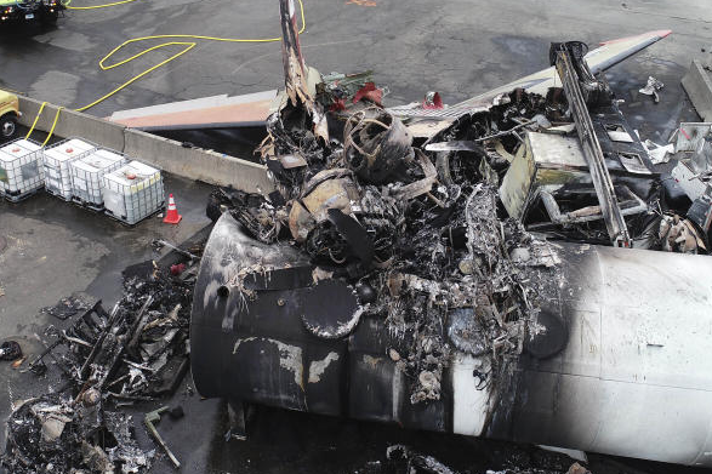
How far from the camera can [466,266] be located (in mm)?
9835

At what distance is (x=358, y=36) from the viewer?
25.0 meters

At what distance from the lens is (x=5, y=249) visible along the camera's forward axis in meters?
14.4

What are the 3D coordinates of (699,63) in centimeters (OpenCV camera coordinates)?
(1059, -537, 2339)

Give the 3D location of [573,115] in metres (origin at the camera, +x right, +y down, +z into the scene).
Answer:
(3.88, -2.18, 13.47)

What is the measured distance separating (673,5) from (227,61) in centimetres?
1711

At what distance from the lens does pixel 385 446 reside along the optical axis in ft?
35.2

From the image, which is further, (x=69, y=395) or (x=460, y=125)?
(x=460, y=125)

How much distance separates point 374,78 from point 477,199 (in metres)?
12.2

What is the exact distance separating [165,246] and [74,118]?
5.62 meters

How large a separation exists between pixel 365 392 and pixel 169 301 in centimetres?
453

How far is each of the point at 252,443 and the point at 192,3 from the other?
21165 millimetres

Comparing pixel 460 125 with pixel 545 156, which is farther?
pixel 460 125

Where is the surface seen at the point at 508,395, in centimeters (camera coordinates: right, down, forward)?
(189, 197, 941)

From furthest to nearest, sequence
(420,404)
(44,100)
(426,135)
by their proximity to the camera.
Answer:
1. (44,100)
2. (426,135)
3. (420,404)

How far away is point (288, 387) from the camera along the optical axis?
9770mm

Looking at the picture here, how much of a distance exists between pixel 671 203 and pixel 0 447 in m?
13.3

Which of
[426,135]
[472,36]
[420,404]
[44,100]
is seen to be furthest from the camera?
[472,36]

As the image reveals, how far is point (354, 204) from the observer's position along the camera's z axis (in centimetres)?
1058

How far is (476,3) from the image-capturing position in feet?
92.1

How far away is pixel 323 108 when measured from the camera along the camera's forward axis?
45.3ft

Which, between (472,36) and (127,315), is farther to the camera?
(472,36)

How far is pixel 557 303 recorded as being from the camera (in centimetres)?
945
